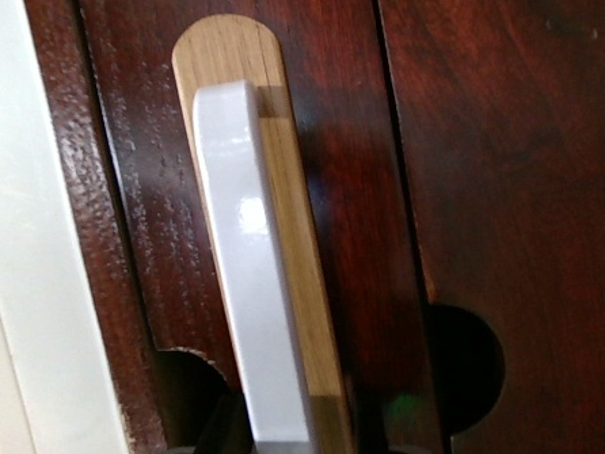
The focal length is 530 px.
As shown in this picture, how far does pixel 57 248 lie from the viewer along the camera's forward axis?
0.513 ft

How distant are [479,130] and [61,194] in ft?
0.391

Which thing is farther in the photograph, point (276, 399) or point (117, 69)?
point (117, 69)

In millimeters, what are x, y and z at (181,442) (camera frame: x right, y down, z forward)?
(-37, 67, 164)

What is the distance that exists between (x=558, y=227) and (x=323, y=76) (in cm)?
7.8

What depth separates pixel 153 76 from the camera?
147mm

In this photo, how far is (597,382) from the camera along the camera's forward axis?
151 mm

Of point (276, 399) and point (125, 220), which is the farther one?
point (125, 220)

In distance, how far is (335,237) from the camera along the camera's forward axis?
15.0cm

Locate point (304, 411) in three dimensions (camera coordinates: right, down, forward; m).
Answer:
(0.001, 0.044, 0.125)

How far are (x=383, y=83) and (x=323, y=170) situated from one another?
1.13 inches

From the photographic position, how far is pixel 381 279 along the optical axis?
0.494ft

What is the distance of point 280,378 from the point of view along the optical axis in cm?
12.4

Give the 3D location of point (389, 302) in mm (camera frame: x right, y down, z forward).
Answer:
(26, 22, 151)

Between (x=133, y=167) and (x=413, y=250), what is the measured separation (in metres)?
0.083

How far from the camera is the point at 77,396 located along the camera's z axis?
0.163 meters

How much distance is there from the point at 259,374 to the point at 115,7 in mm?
105

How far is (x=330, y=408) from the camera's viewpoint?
0.475 ft

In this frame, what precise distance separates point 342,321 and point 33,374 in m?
0.095

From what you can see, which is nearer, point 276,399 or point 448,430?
point 276,399

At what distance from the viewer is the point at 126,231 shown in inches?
6.11
